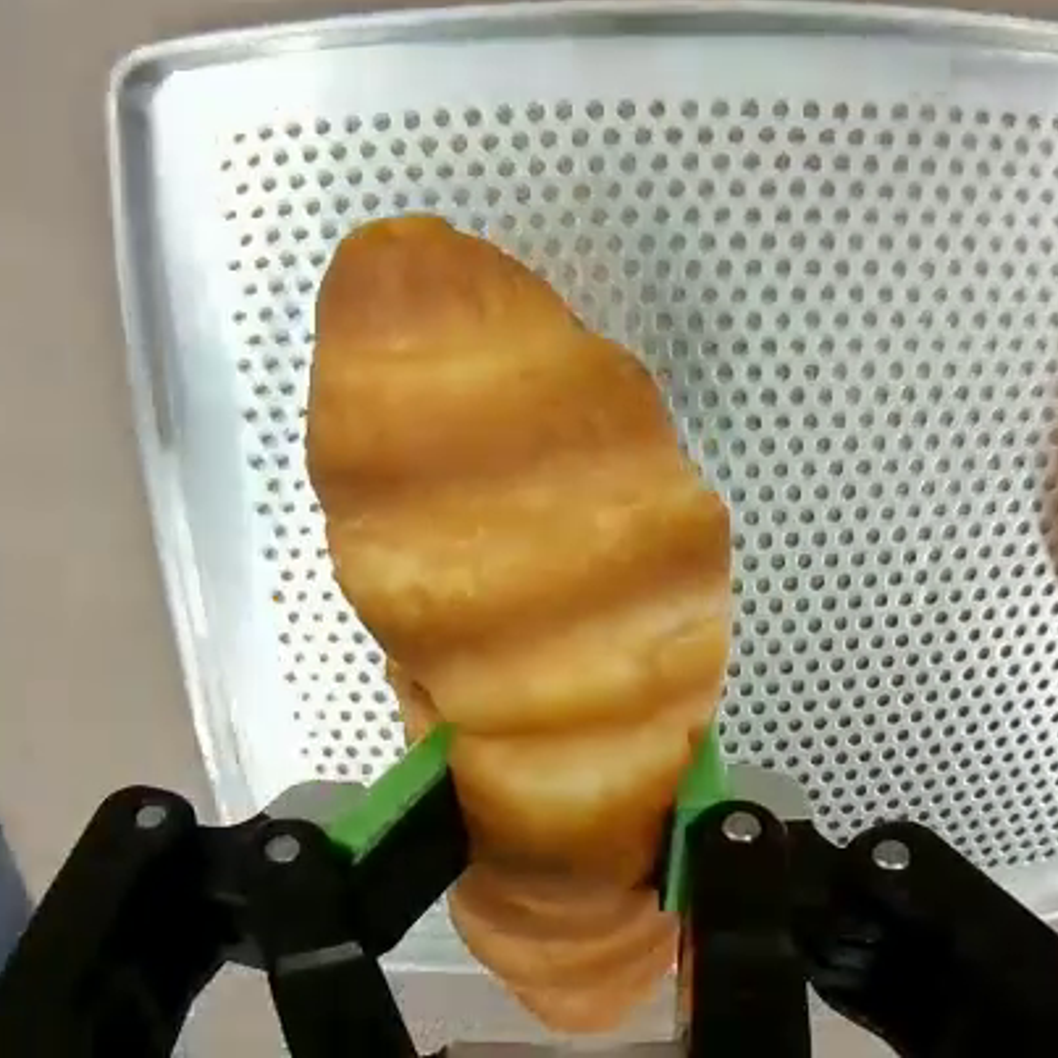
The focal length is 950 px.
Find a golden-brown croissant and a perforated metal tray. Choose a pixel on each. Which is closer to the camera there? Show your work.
Golden-brown croissant: pixel (521, 560), depth ≈ 10.8 cm
Perforated metal tray: pixel (836, 192), depth ≈ 24.0 cm
Compare the depths: 10.8 < 24.0
Closer to the camera: golden-brown croissant
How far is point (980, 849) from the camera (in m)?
0.300
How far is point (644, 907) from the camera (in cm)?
12.6
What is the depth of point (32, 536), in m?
0.274
